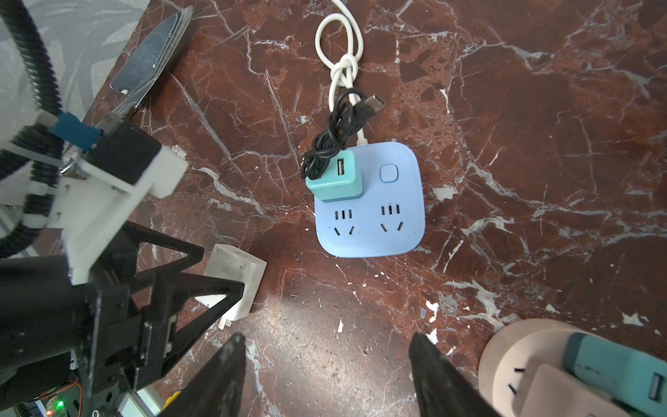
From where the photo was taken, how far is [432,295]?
21.4 cm

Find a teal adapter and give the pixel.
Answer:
[613, 374]

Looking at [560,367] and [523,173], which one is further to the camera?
[523,173]

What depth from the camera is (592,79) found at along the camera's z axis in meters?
0.21

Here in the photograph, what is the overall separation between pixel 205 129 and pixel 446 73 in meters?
0.30

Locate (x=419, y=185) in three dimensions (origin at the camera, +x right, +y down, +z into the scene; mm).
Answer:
(82, -20, 205)

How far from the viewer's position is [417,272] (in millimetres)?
220

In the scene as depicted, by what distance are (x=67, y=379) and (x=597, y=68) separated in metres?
0.64

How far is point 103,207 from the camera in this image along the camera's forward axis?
5.67 inches

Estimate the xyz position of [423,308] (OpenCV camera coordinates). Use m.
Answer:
(0.089, 0.084, 0.214)

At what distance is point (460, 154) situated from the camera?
0.750 ft

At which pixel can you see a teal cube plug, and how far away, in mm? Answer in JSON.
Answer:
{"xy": [333, 177], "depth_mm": 176}

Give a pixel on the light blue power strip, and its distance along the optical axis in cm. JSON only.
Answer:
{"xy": [368, 216], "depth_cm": 21.1}

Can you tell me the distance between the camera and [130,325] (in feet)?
0.45

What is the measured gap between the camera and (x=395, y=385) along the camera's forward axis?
0.21m

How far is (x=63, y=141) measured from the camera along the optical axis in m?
0.13

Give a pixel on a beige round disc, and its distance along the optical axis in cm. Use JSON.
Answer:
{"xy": [512, 353], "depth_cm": 16.9}

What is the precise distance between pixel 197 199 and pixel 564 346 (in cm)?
37.2

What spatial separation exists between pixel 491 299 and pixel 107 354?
276 mm

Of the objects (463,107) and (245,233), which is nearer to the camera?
(463,107)

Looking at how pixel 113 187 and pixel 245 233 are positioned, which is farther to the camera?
pixel 245 233
